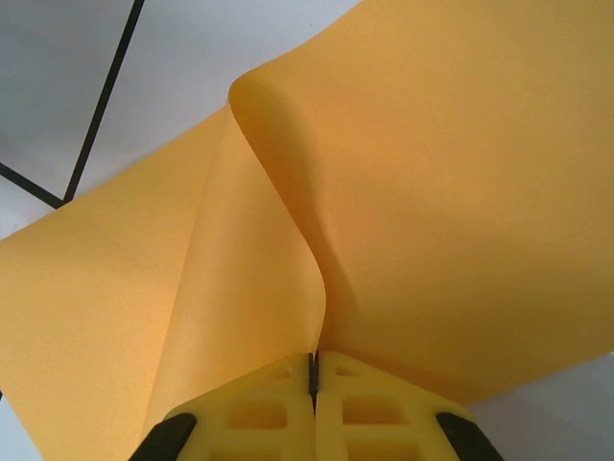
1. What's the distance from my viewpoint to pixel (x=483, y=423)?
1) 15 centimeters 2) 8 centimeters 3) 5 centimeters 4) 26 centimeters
2
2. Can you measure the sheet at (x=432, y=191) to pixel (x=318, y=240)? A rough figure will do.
3 centimeters
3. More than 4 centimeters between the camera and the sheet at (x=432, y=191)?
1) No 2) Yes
2
